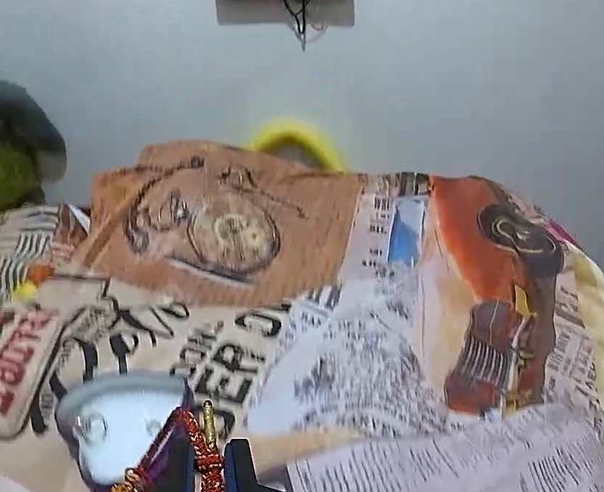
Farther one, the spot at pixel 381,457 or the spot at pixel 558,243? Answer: spot at pixel 558,243
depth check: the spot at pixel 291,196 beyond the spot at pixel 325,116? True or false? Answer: false
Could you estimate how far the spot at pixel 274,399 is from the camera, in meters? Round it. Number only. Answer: 0.32
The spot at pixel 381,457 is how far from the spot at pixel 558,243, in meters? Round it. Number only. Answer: 0.51
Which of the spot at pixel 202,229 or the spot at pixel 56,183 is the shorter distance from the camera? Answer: spot at pixel 202,229
